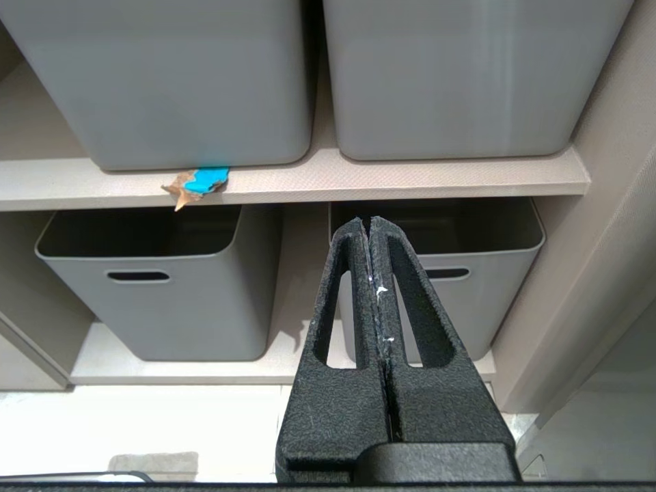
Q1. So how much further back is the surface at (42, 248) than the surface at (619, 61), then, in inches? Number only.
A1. 7.3

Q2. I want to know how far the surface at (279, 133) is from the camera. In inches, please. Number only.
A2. 16.8

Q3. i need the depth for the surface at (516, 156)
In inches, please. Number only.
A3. 17.6

